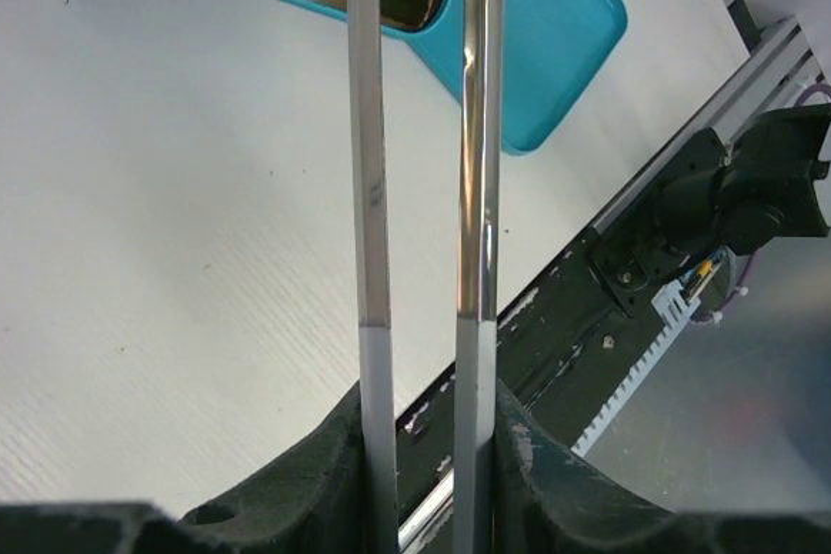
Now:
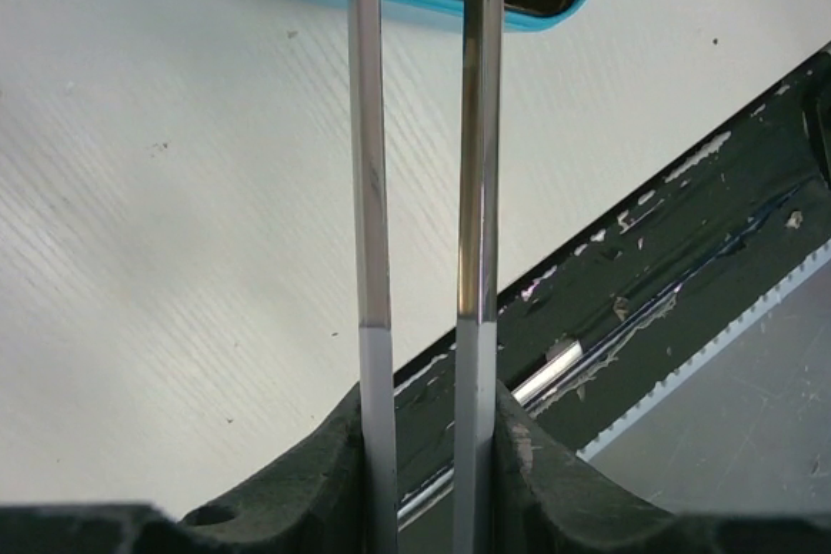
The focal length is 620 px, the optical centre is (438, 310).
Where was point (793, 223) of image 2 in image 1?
[607, 344]
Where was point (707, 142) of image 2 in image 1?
[522, 296]
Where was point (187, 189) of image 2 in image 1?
[141, 379]
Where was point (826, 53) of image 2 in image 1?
[591, 227]
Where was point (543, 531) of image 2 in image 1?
on the gripper
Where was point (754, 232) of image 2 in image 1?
[580, 356]
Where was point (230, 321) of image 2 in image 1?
[177, 476]
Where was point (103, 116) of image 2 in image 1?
[81, 336]
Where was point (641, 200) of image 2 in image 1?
hidden
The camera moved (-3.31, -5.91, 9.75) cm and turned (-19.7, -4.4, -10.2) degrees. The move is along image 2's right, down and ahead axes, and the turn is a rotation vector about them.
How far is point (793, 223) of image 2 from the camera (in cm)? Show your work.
In image 1: (607, 344)
Lens distortion: small
With the camera's turn undone = (607, 344) rotated by (19.7, 4.4, 10.2) degrees = (677, 161)
Disparity in x = 677 − 793 = -116 px
Pixels from centre = 677 − 438 = 239 px
Depth = (focal length × move right − pixels from centre × move ahead) ÷ disparity = (620 × (-3.31) − 239 × 9.75) ÷ (-116) = (-2052.2 − 2330.25) ÷ (-116) = -4382.45 ÷ (-116) = 37.8 cm
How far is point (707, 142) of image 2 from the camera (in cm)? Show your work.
In image 1: (522, 296)
Lens distortion: small
With the camera's turn undone = (522, 296) rotated by (19.7, 4.4, 10.2) degrees = (600, 93)
Disparity in x = 600 − 707 = -107 px
Pixels from centre = 600 − 438 = 162 px
Depth = (focal length × move right − pixels from centre × move ahead) ÷ disparity = (620 × (-3.31) − 162 × 9.75) ÷ (-107) = (-2052.2 − 1579.5) ÷ (-107) = -3631.7 ÷ (-107) = 33.9 cm
